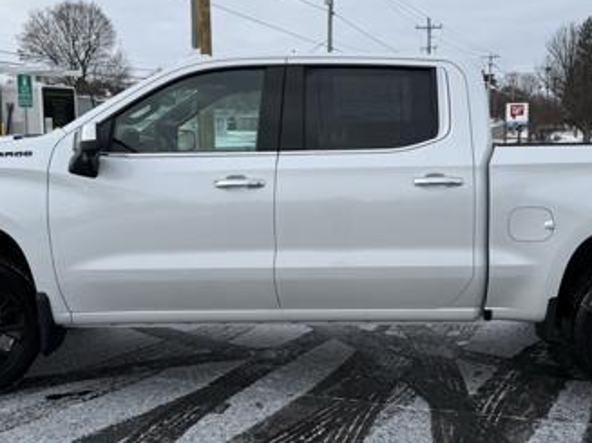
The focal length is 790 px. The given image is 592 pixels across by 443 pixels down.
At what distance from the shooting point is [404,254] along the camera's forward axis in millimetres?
4254

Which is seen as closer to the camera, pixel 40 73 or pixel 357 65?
pixel 357 65

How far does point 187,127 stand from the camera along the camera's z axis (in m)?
4.44

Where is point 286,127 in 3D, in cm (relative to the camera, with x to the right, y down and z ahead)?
(-5, -52, 437)

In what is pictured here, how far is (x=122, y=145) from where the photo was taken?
4404 mm

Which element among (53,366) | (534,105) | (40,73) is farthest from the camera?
(534,105)

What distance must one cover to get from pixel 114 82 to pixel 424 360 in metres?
68.0

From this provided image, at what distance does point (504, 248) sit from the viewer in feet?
13.9

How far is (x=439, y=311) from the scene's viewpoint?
438 cm

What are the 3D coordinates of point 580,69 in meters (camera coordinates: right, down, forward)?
(18.31, -9.79, 49.76)

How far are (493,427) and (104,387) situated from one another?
230 centimetres

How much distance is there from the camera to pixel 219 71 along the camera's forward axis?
4.47 meters

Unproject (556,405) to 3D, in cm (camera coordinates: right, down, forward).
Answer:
(147, 104, 438)

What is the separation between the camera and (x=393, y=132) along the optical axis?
4.33m

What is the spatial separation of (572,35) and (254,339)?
54.9 metres

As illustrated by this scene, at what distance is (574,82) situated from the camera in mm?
49310

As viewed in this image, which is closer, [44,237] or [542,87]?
[44,237]

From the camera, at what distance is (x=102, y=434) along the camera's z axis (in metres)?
4.12

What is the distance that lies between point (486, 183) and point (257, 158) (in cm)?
124

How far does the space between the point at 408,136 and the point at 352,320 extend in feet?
3.57

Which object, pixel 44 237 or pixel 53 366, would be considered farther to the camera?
pixel 53 366

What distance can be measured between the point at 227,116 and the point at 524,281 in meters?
1.88

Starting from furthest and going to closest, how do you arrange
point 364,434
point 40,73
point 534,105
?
point 534,105 > point 40,73 > point 364,434
